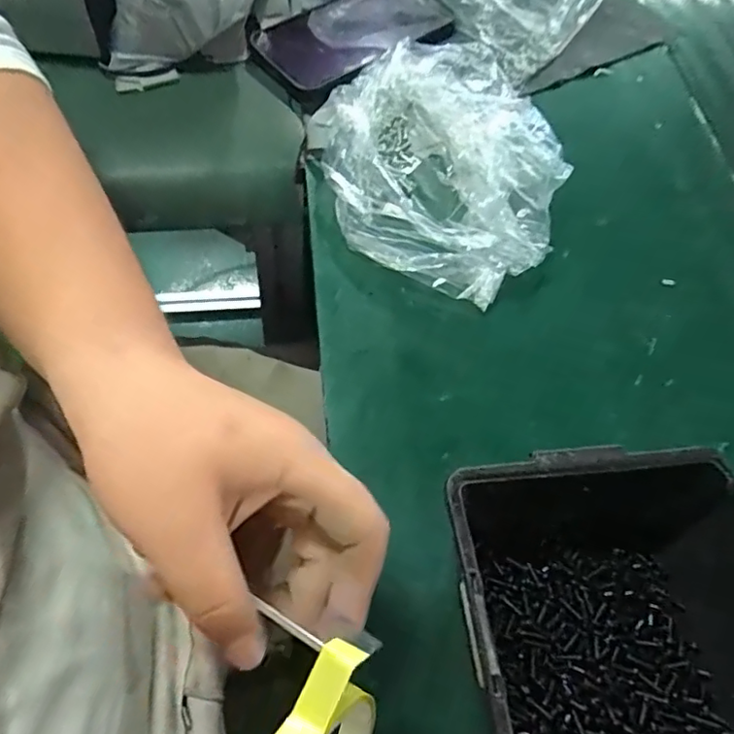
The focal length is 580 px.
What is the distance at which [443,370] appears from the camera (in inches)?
12.88

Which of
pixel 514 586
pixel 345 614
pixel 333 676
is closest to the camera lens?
pixel 333 676

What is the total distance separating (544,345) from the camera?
34.0 cm

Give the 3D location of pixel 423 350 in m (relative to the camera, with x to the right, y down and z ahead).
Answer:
(0.030, -0.008, 0.332)

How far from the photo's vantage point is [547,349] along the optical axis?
0.339 meters

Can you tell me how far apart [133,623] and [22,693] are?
0.068 metres

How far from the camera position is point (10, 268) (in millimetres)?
238

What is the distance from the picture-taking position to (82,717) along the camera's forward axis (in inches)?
9.63

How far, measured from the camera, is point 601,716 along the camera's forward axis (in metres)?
0.246

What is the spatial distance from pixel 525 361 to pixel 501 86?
18.4 cm

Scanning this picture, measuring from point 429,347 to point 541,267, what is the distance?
8.5 centimetres

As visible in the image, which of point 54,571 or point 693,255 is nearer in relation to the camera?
point 54,571

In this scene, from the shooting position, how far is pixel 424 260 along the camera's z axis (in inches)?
13.56

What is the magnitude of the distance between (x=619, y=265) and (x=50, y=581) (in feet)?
1.180

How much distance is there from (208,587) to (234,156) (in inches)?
11.92

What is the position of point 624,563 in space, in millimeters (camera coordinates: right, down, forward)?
(114, 89, 276)

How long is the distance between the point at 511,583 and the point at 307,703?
0.122m

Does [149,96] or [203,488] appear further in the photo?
[149,96]

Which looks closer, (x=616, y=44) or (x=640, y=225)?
(x=640, y=225)

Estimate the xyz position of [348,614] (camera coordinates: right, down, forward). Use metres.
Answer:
(-0.007, 0.087, 0.205)

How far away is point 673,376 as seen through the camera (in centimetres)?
34.2

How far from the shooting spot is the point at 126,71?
1.305 ft

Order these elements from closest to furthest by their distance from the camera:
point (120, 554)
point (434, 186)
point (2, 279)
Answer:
point (2, 279), point (120, 554), point (434, 186)
